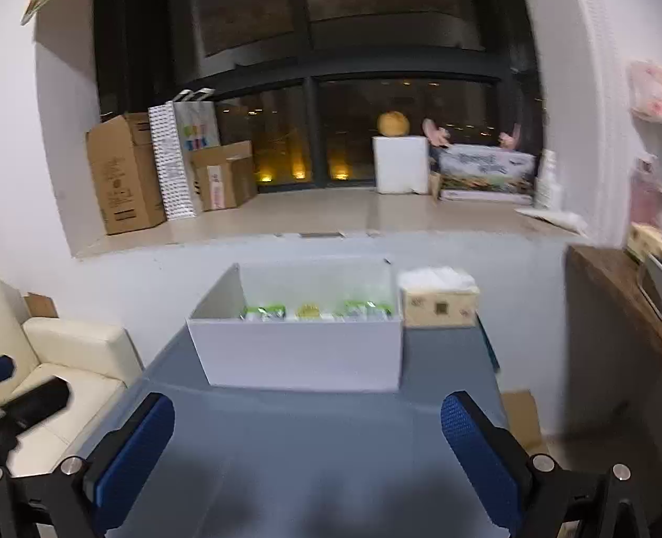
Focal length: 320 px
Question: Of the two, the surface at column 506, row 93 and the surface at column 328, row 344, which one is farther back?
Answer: The surface at column 506, row 93.

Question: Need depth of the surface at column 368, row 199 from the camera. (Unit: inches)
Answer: 36.9 inches.

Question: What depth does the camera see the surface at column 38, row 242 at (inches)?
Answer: 31.1 inches.

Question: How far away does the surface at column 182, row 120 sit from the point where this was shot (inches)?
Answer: 35.1 inches.

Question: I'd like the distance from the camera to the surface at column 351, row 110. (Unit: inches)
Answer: 42.2 inches.

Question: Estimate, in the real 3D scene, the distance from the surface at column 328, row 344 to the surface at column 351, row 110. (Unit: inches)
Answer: 37.7 inches.

